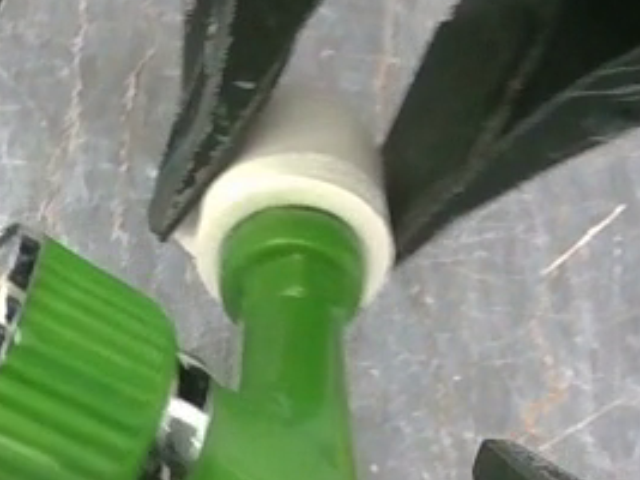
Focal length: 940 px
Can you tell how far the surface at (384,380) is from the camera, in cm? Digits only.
44.0

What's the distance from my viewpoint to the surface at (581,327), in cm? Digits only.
49.3

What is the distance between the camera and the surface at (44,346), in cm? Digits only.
10.7

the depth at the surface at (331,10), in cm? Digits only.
47.1

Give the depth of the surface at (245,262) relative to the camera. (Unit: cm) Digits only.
17.0

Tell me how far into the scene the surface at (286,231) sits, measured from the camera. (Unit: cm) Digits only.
17.0

